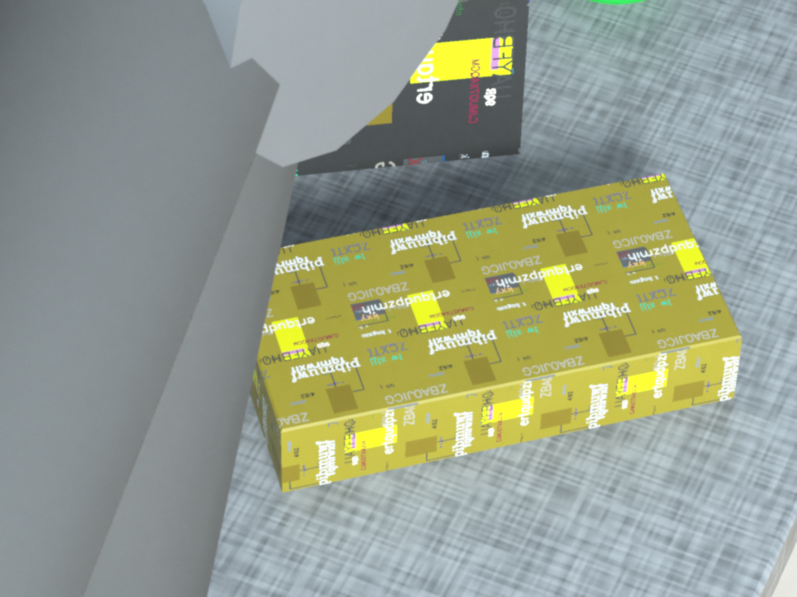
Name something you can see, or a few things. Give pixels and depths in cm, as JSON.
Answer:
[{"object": "box", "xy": [488, 332], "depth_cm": 113.8}]

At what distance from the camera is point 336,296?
114.9 centimetres

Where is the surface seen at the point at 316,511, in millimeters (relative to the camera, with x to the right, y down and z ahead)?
(-30, 77, 1127)

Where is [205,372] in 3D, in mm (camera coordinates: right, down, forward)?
(-50, 19, 799)

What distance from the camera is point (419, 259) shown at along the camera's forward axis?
3.813 feet

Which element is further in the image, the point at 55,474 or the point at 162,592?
the point at 162,592

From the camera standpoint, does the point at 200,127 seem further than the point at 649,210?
No

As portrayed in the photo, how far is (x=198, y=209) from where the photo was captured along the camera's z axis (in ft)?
2.255

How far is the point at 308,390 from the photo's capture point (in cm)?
111.8

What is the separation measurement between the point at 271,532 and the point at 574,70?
0.269m

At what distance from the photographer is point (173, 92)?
0.684m

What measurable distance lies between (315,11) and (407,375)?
16.45 inches

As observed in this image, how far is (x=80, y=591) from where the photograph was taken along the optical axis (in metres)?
0.656

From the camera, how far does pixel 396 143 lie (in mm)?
1234

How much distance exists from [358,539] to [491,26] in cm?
21.2

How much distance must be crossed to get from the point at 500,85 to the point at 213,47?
531mm

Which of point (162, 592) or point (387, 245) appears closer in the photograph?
point (162, 592)

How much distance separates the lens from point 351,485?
1135 millimetres
